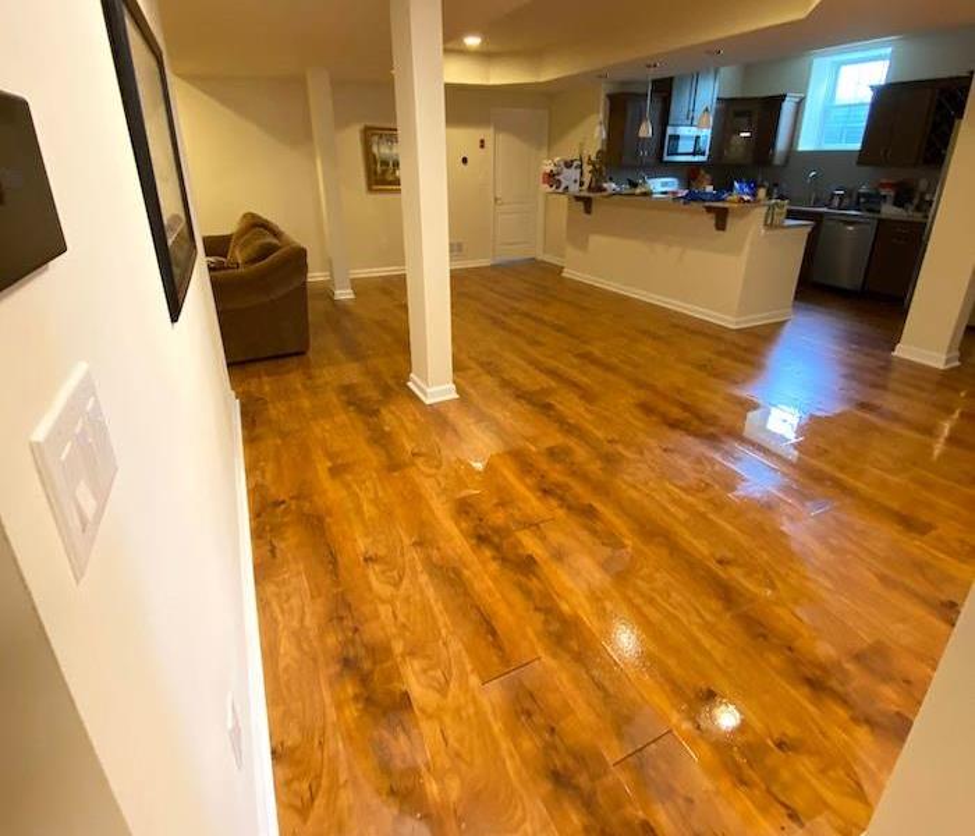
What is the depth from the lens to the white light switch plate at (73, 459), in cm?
45.6
